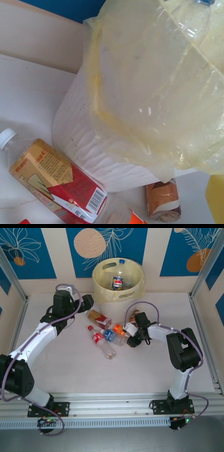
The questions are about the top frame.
Width across the red-and-gold bottle near 57,183, please. -> around 6.7 cm
From the image, estimate how long the red-and-gold bottle near 57,183 really is. -> around 18.0 cm
Please determine how far apart the blue-capped bottle near 196,7 and the red-and-gold bottle near 57,183 are. -> around 33.9 cm
